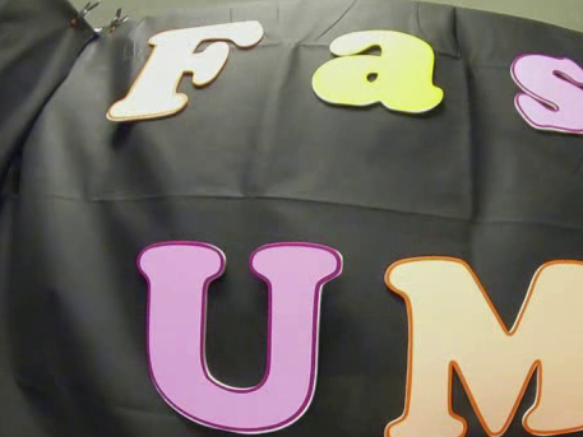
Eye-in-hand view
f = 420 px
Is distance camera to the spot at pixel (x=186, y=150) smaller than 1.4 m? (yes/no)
Yes.
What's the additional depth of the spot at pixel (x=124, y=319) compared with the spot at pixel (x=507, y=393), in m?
0.139 m.
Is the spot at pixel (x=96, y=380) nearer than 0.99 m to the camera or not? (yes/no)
Yes.
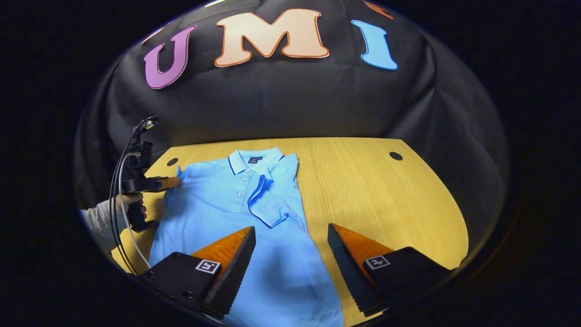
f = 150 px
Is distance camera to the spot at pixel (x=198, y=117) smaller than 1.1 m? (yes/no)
Yes.
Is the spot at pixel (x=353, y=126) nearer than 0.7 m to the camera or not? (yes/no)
Yes.
